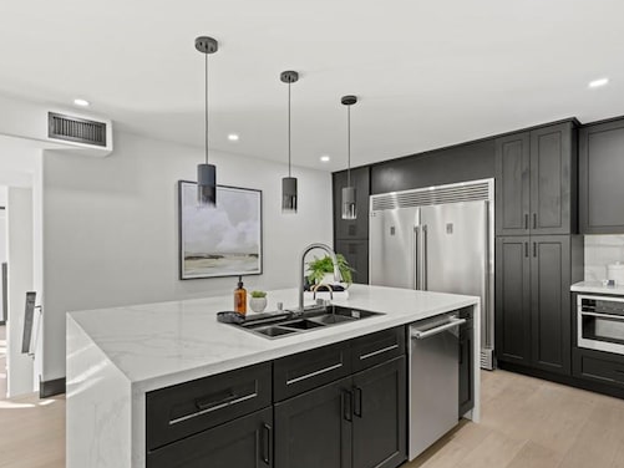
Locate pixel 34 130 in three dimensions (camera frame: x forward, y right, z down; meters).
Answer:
(2.73, -2.14, -0.80)

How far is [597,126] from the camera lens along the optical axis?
3615mm

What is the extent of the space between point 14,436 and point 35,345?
128cm

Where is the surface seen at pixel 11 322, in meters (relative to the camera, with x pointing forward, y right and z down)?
(4.15, -3.59, 1.07)

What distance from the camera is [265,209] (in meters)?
4.82

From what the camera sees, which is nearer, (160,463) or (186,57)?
(160,463)

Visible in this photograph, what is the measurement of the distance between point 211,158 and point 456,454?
12.2 ft

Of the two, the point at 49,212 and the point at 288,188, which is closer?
the point at 288,188

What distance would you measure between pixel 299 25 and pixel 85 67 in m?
1.41

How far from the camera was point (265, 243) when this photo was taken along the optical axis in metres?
4.81

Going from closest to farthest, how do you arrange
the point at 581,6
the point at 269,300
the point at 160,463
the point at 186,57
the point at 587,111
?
1. the point at 160,463
2. the point at 581,6
3. the point at 186,57
4. the point at 269,300
5. the point at 587,111

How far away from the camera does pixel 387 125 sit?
11.8 feet

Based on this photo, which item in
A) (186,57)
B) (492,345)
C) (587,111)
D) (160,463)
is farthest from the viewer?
(492,345)

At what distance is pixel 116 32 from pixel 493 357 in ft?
14.2

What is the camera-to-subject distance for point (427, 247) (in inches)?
178

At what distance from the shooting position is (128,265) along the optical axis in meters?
3.59

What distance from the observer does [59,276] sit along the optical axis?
3161 millimetres

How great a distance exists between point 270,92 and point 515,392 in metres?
3.32

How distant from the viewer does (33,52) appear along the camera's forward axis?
6.82 feet

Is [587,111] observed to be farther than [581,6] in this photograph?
Yes

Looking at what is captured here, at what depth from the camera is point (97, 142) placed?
3.13 metres

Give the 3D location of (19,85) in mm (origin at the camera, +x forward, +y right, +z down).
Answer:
(2459, -2021, -1023)

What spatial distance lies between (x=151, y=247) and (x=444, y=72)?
3096 mm
